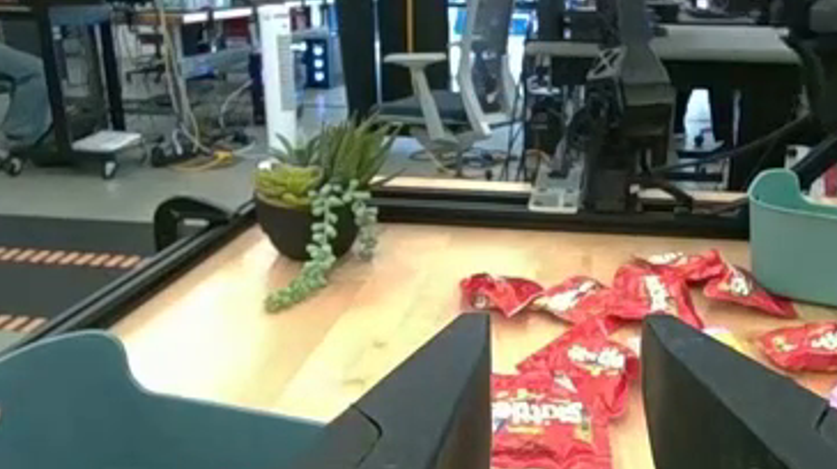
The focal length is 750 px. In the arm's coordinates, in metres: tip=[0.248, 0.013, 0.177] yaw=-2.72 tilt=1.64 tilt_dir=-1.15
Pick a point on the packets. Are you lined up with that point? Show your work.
Packets: pixel (555, 401)
Spot straight below the gripper: below the image
Offset right in the image ~ 0.011 m
Offset up in the image ~ 0.269 m
Image right, in the arm's axes = (cos(yaw), sin(yaw)) = (cos(-2.72), sin(-2.72)) = (-0.912, -0.409)
Image up, in the arm's axes = (-sin(yaw), cos(yaw)) = (0.409, -0.912)
Move = offset right * image right + offset up * image up = 0.011 * (-0.912, -0.409) + 0.269 * (0.409, -0.912) = (0.100, -0.250) m
Target = tip + move = (0.248, 0.013) + (0.100, -0.250) = (0.348, -0.237) m
Distance to move = sqrt(0.100**2 + (-0.250)**2) = 0.269 m
Lined up (within 0.02 m)? 0.269 >= 0.02, so no
